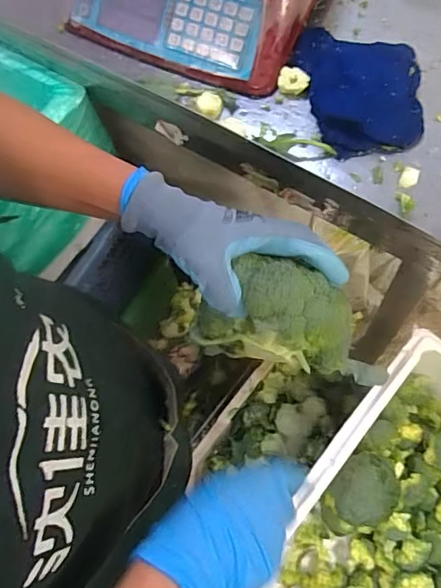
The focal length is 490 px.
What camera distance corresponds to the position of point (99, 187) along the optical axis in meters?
0.41

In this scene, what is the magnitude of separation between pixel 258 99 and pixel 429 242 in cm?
30.3

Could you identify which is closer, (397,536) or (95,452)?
(95,452)

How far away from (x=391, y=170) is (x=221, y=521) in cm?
45.2

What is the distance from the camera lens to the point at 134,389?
0.50m

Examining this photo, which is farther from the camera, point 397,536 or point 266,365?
point 266,365

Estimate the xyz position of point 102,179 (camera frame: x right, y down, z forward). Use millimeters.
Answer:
(-87, -92, 408)

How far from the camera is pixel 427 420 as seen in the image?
922 mm

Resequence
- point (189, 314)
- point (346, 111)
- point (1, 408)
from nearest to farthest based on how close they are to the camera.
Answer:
point (1, 408)
point (346, 111)
point (189, 314)

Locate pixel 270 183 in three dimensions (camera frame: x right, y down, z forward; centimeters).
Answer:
(7.2, -14.7, 64.0)

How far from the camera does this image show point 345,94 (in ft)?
1.98

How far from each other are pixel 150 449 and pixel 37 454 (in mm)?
168

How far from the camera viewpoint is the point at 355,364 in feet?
1.58

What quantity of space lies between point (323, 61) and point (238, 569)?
0.60 meters

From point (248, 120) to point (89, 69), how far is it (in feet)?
0.72

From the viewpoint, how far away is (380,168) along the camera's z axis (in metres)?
0.59

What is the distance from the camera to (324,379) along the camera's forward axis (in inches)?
40.68

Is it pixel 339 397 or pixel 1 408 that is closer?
pixel 1 408

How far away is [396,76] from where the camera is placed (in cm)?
60.6

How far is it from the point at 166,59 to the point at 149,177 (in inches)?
13.78

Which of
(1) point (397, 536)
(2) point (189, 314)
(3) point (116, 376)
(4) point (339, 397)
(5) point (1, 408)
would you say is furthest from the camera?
(2) point (189, 314)

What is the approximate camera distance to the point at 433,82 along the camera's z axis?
0.63 meters

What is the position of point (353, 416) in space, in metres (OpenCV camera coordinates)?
(0.219, 0.192, 0.770)
